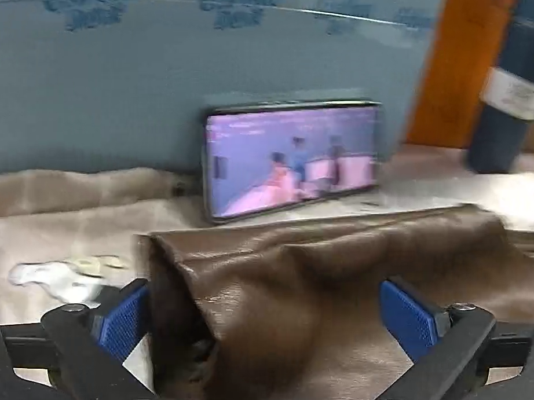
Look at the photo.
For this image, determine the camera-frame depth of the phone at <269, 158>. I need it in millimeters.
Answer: 282
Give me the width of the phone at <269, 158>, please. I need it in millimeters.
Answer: 70
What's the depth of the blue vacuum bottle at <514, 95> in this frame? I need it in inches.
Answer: 15.1
